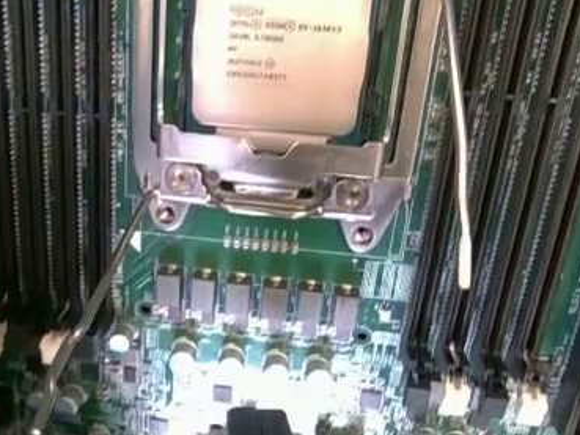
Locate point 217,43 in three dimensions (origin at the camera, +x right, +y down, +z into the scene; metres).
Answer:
(-0.018, -0.043, 0.156)

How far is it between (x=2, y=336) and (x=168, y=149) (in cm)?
7.8

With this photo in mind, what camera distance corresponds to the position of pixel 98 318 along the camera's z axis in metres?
0.180

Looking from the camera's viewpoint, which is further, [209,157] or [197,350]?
[197,350]

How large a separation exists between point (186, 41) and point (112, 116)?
0.030 m

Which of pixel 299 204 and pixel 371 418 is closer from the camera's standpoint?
pixel 299 204

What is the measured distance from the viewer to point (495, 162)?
168 millimetres

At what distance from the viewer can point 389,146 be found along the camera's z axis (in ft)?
0.547

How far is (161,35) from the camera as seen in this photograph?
156 mm

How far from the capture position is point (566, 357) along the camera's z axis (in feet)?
0.615

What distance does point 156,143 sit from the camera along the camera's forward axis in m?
0.170

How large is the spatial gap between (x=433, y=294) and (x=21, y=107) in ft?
0.413

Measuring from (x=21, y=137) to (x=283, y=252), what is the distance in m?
0.082

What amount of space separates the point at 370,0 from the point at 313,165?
0.042 m

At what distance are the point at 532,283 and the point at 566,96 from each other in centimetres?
5.0

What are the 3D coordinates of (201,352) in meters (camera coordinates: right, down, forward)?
(-0.028, 0.043, 0.192)

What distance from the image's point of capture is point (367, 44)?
0.513 feet

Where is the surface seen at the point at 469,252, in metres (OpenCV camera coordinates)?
(0.048, 0.010, 0.175)

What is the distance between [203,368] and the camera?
0.194 metres

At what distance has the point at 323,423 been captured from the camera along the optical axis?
0.652 ft
